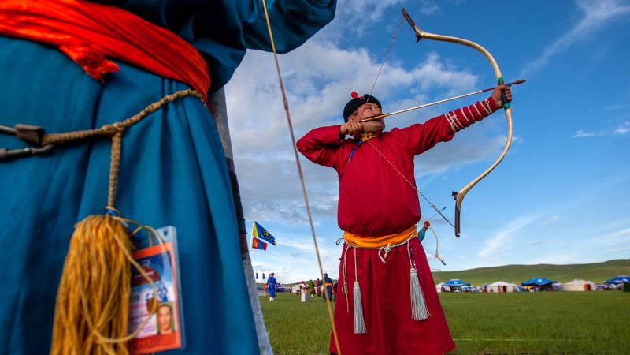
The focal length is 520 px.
Estimate the physical length of the white tassel at pixel (x=358, y=310) from the picture. (in m)
=> 0.28
What's the physical length of the red and white sleeve cuff? (in m)
=> 0.28
Find the true width of the red and white sleeve cuff. (in m)
=> 0.10
Camera distance of the red and white sleeve cuff? (in m)
=> 2.94
Guess the length of the arrow. (in m)
=> 0.90
